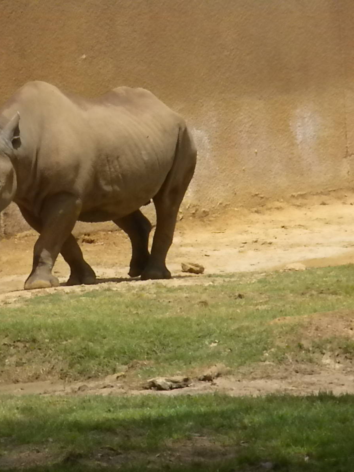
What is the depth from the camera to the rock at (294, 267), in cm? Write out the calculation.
Edges: (284, 267), (306, 267)
Actual size across the view ≈ 15.4 cm
Apparent size = 306 − 284 = 22 px
Focal length ≈ 4740 px
Depth = focal length × actual size / apparent size = 4740 × 15.4 / 22 = 3318.0 cm
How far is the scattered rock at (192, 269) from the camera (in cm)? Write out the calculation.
Edges: (181, 267), (204, 269)
Actual size across the view ≈ 16.6 cm
Apparent size = √((204 − 181)² + (269 − 267)²) = 23 px
Depth = focal length × actual size / apparent size = 4740 × 16.6 / 23 = 3421.0 cm
